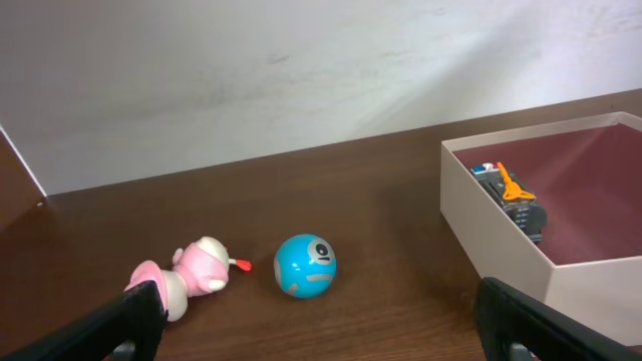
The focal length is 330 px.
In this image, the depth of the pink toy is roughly 32 cm.
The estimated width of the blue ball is 6 cm.
